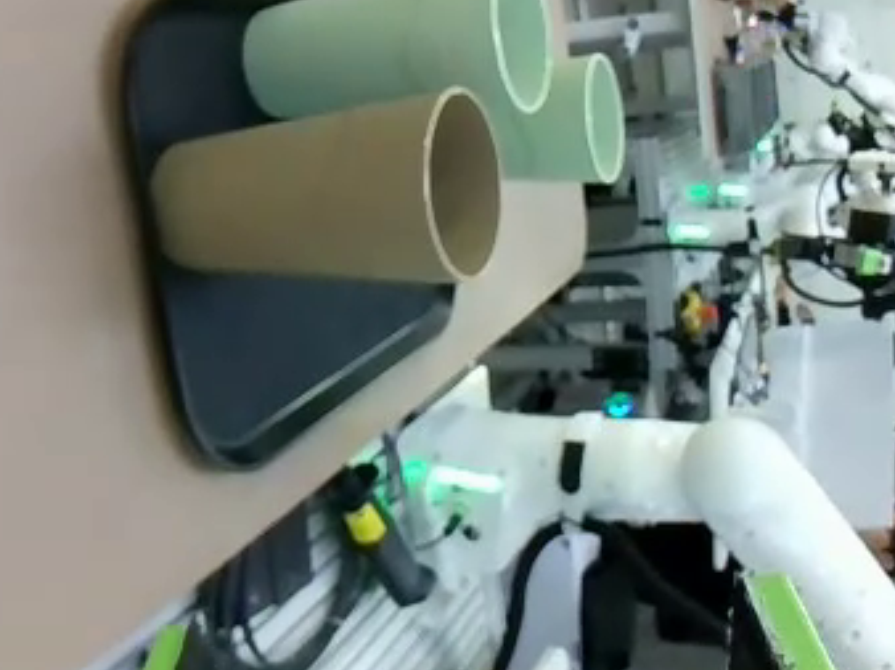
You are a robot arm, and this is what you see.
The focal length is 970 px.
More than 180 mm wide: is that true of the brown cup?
no
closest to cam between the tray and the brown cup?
Weighing the tray against the brown cup for camera distance, the nearer is the brown cup.
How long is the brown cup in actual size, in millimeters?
The length of the brown cup is about 166 mm.
